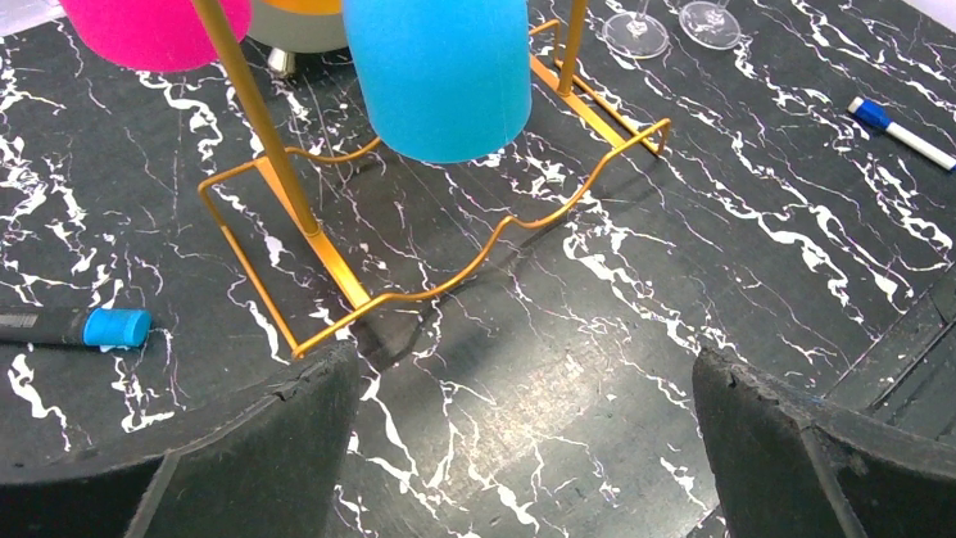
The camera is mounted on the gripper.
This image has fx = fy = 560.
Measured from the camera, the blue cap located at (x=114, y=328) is 15 in away.
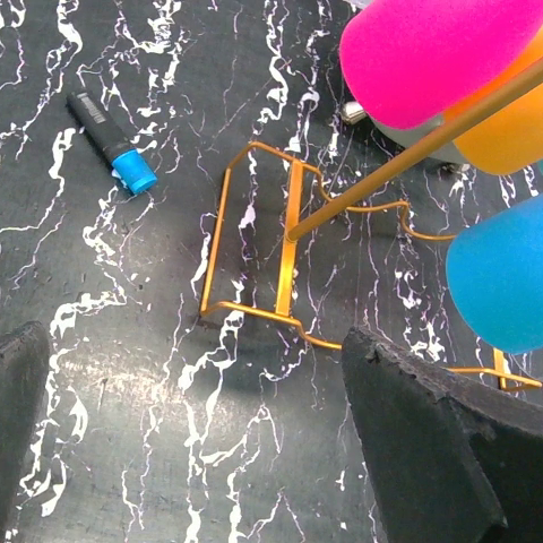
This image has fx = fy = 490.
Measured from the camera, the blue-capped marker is 16 in away.
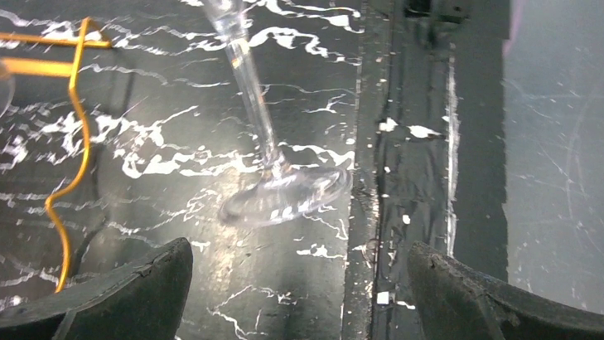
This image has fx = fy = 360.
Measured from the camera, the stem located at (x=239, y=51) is 14 in away.
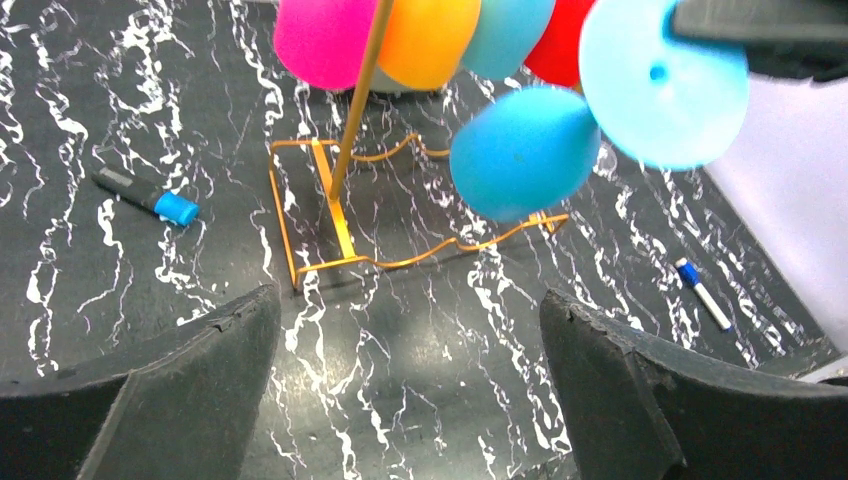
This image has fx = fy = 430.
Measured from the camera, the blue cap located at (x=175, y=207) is 17 in away.
